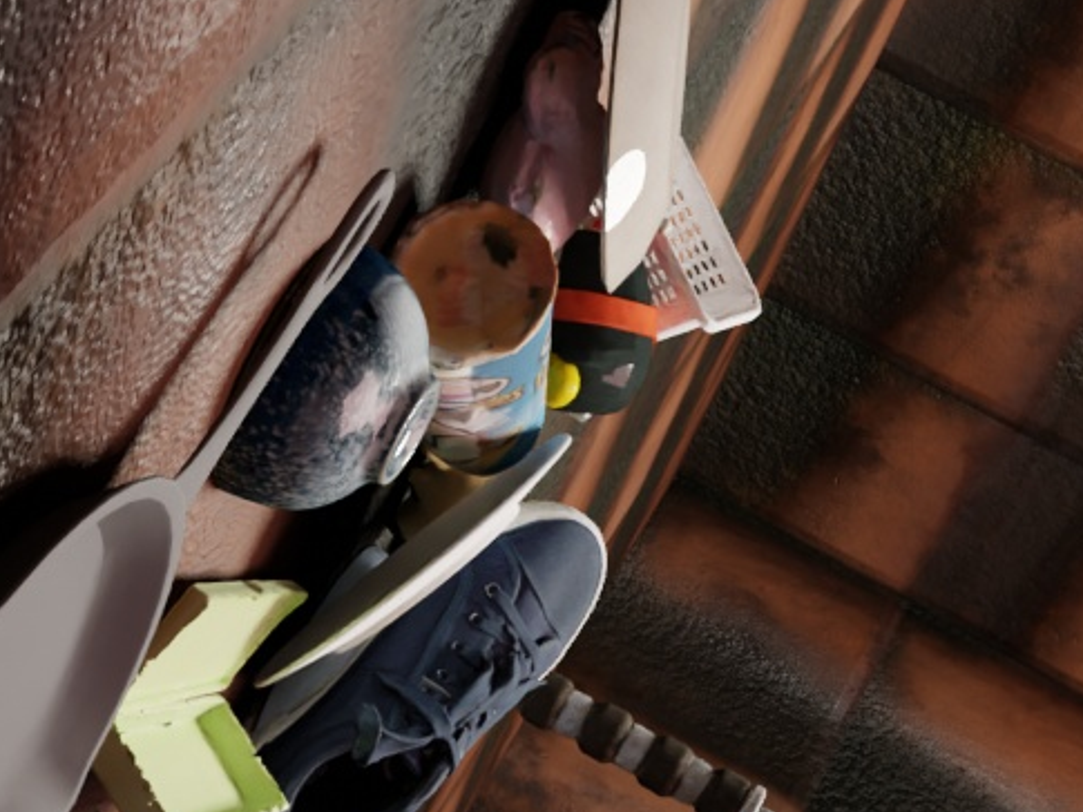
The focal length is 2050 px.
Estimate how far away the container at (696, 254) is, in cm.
121.1
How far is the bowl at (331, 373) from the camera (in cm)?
81.6
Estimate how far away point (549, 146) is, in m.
0.917
